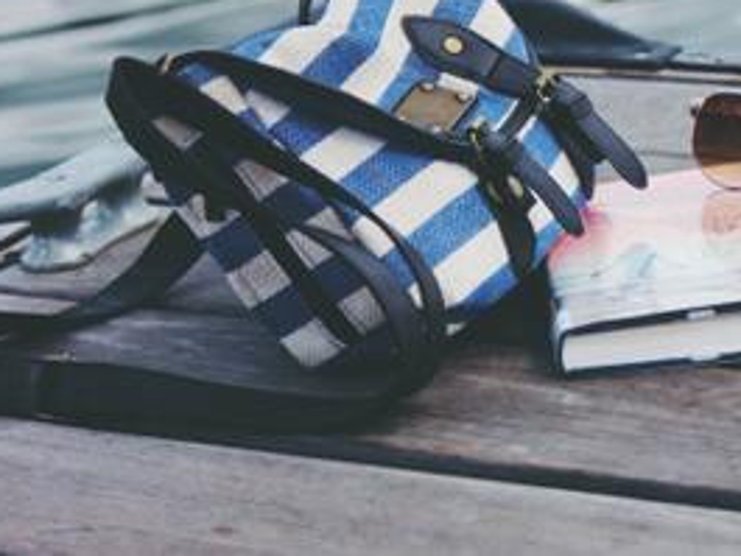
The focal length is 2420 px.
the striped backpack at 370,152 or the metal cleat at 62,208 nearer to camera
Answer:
The striped backpack
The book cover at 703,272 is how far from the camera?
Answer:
Approximately 126.5 cm
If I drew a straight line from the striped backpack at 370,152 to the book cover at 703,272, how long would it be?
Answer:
Approximately 18.5 cm
